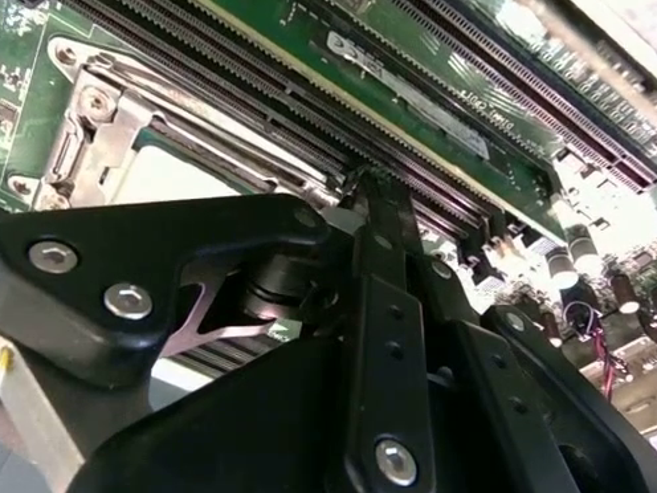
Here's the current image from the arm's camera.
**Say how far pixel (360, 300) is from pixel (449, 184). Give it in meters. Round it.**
0.07 meters

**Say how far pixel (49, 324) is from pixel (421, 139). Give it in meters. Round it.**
0.08 meters

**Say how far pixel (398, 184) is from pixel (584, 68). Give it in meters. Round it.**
0.06 meters

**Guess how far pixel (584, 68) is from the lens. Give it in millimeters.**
129 millimeters

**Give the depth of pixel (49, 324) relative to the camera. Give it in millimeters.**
71 millimeters

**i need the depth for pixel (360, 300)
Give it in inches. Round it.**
4 inches

